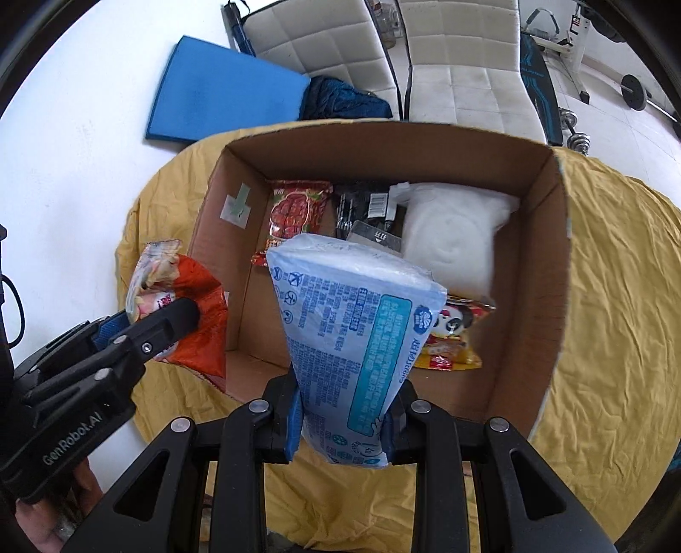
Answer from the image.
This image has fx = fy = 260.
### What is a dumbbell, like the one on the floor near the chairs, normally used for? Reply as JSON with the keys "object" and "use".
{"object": "dumbbell", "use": "lifting for exercise and strength training"}

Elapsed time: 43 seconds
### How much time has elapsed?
43 seconds have elapsed.

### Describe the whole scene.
Seen from above, a black gripper holds a pale blue and white package over an open cardboard box with several packets inside, while another gripper on the left holds a red package. The box rests on a wrinkled yellowish-brown cloth. Pale padded chairs and some exercise weights are visible in the background.

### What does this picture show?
It shows two black grippers handling packaged goods around an open cardboard box on a yellowish-brown cloth.

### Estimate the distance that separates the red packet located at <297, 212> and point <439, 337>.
0.215 meters

